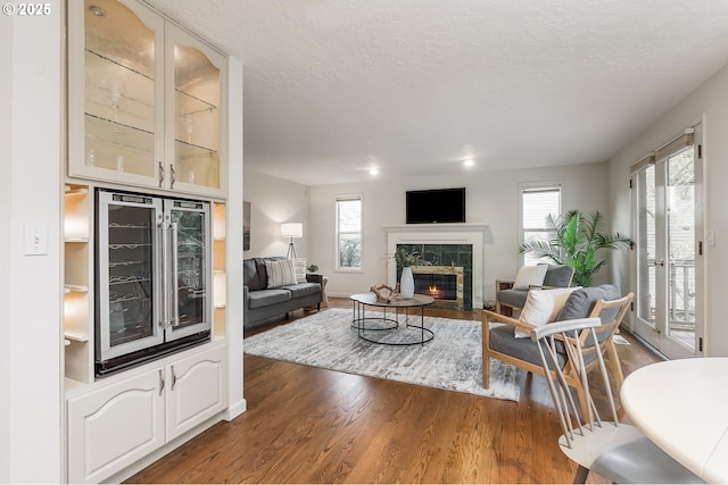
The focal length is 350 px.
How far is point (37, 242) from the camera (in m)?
1.381
